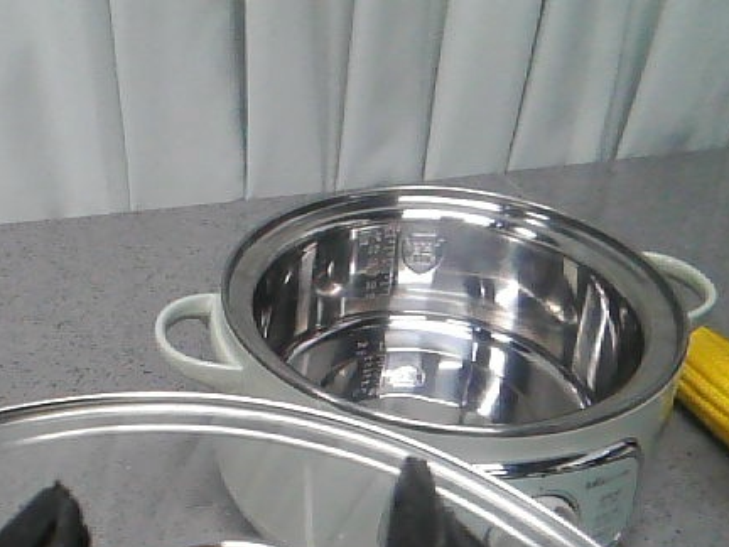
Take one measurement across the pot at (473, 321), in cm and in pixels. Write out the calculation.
Actual size ≈ 23.0 cm
Edges: (245, 243), (667, 412)
Size in the image = √((667 - 245)² + (412 - 243)²) = 455 px
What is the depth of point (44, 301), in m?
0.68
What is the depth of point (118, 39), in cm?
69.9
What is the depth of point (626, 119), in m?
0.87
